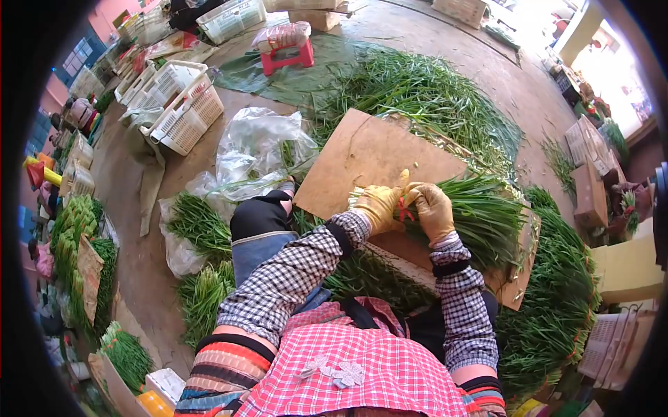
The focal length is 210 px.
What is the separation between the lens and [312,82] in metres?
1.129

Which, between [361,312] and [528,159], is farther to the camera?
[528,159]

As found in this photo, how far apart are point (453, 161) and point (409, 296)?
56.4cm

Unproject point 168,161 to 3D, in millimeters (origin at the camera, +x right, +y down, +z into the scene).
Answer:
(-1160, -367, 1006)

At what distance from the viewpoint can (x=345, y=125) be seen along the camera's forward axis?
57.6 cm

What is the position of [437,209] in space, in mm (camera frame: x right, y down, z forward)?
(164, -14, 353)

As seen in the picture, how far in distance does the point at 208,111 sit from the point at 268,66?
51.3 centimetres

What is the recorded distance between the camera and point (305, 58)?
1136 mm

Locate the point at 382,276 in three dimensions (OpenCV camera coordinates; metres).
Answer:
(0.139, 0.222, 0.768)

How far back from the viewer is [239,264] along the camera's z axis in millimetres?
414

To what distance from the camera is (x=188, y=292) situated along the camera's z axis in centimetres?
86.7

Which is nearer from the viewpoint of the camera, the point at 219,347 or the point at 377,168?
the point at 219,347

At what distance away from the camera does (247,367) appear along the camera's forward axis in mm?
156

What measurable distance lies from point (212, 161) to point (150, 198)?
511mm

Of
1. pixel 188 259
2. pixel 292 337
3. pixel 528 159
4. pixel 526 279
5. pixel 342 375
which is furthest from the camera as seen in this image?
pixel 528 159

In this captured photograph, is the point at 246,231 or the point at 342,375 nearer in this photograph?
the point at 342,375

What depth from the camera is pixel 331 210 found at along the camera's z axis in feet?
1.703

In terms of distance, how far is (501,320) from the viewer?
2.214 ft

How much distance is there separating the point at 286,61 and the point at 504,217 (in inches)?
59.06

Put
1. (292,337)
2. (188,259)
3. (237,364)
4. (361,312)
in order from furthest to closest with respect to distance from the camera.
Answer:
1. (188,259)
2. (361,312)
3. (292,337)
4. (237,364)

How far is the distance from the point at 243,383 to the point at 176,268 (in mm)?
991

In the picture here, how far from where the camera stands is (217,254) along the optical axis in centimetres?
83.9

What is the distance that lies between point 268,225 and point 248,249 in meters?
0.067
